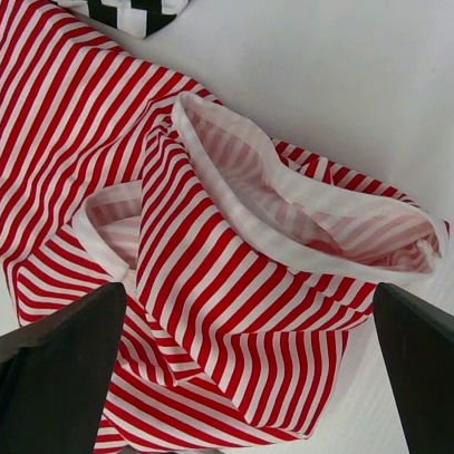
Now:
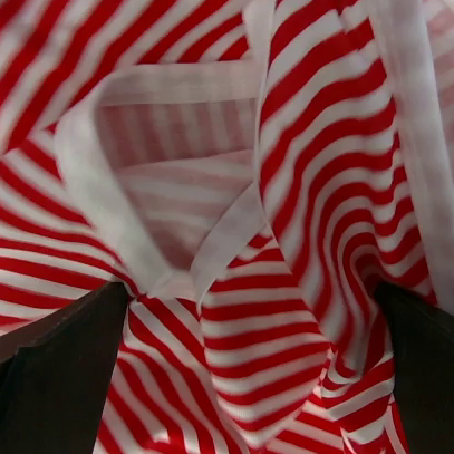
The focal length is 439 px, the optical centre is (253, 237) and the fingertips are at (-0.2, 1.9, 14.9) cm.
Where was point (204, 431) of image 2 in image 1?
[150, 365]
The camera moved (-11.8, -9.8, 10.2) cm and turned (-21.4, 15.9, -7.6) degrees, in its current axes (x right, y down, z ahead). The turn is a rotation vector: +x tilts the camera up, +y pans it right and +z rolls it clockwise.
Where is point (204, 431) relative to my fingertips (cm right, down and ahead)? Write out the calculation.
In image 1: (150, 365)
Lens distortion: small
Corrected for the turn = (150, 365) rotated by (21.4, -15.9, 7.6) degrees = (7, 177)
Shift in y = 177 − 431 = -254 px
Pixels from centre = 177 − 237 = -60 px
Depth = (focal length × move down − pixels from centre × move ahead) / shift = (439 × (-9.8) − (-60) × 10.2) / (-254) = (-4302.2 − (-612)) / (-254) = -3690.2 / (-254) = 14.5 cm
Right of the camera = (x − centre x) × depth / focal length = (204 − 253) × 14.5 / 439 = -1.6 cm
Down from the camera = (y − centre y) × depth / focal length = (431 − 237) × 14.5 / 439 = 6.4 cm
Offset = (right, down, depth) − fingertips = (-1.6, 6.4, 14.5) − (-0.2, 1.9, 14.9) = (-1.4, 4.5, -0.4) cm
Would the fingertips close on that exact spot? no
